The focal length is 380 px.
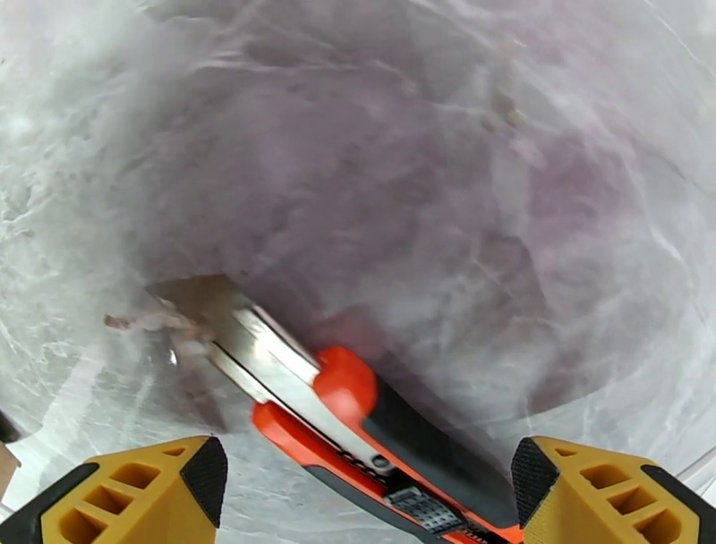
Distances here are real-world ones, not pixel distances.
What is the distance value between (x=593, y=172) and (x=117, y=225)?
0.102m

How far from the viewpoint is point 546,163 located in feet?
0.214

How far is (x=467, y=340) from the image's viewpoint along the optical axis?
0.083 metres

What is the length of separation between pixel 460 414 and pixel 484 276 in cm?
4.3

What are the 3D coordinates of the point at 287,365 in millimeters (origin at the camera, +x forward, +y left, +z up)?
(79, 17, -20)

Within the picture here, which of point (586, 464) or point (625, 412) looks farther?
point (625, 412)

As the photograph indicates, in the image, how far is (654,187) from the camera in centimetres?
6.7

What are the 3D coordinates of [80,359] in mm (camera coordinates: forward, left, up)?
(84, 85, -26)

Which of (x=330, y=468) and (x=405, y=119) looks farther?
(x=330, y=468)

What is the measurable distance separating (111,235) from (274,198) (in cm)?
4.0

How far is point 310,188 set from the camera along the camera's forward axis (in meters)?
0.066

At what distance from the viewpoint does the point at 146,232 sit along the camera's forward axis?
0.068 metres

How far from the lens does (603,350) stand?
89 mm

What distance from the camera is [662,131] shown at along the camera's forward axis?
61 mm

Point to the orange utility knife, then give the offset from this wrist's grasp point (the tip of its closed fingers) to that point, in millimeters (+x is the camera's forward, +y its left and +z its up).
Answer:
(358, 412), offset (-12, 4, 19)

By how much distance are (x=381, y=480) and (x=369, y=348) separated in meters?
0.041

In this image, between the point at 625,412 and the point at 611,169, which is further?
the point at 625,412

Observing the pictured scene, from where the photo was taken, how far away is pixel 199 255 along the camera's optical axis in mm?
71
